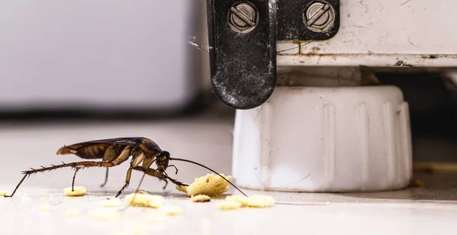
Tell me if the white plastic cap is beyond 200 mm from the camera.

yes

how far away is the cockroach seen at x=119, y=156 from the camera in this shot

272 mm

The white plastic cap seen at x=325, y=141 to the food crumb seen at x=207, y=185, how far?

35 mm

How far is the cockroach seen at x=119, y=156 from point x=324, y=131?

60 mm

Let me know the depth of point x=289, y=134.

264 mm

